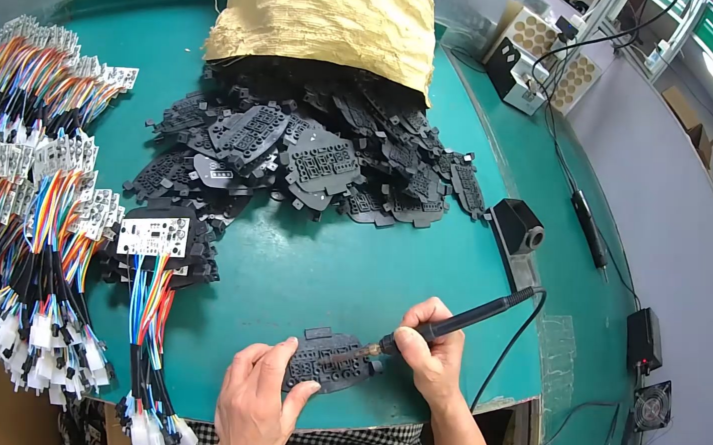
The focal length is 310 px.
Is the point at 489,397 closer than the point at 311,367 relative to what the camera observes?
No

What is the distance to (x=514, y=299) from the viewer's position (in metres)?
0.230

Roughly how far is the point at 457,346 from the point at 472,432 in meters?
0.126

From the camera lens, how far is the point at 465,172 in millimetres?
507

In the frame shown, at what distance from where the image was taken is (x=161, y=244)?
0.234 meters

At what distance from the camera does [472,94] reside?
70.8 cm

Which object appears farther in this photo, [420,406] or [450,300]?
[450,300]

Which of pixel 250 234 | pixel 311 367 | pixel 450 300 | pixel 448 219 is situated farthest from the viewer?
pixel 448 219

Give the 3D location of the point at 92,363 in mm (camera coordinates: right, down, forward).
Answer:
(-248, 132, 187)

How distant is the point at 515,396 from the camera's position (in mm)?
356

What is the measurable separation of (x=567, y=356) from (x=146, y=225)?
26.09 inches

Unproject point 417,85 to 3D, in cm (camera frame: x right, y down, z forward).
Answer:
(9.9, -21.1, 43.5)

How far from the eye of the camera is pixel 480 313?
242 mm

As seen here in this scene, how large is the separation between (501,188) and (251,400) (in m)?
0.544

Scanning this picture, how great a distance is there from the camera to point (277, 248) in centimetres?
34.3

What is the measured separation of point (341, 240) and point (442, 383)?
0.204 meters

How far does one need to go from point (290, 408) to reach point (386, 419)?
113mm

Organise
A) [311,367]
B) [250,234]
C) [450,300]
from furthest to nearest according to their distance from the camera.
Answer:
[450,300]
[250,234]
[311,367]

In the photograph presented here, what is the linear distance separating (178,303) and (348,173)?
0.250 metres

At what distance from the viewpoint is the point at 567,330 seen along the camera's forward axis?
451 mm

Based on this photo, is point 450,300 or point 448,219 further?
point 448,219

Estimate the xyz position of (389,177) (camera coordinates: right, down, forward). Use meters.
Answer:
(0.046, -0.062, 0.427)

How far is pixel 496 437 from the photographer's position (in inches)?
45.37
